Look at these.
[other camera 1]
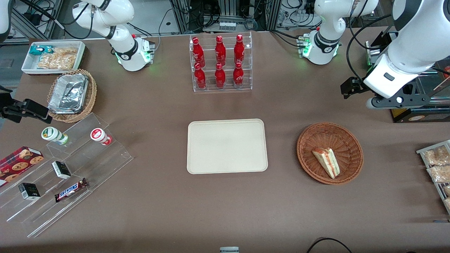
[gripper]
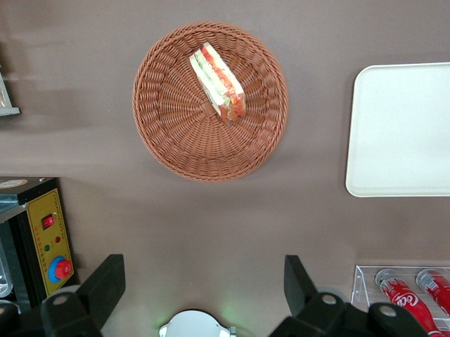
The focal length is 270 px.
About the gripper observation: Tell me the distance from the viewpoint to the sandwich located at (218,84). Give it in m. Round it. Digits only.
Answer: 0.44
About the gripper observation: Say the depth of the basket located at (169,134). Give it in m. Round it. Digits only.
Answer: 0.57
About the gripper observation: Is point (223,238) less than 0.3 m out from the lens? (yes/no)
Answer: No.
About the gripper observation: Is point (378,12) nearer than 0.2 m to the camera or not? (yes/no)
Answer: No.
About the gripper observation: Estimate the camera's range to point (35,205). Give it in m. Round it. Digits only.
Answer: 0.55
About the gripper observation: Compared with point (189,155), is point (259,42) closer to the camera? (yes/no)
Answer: Yes.
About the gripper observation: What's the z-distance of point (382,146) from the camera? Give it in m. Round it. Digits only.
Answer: 0.56
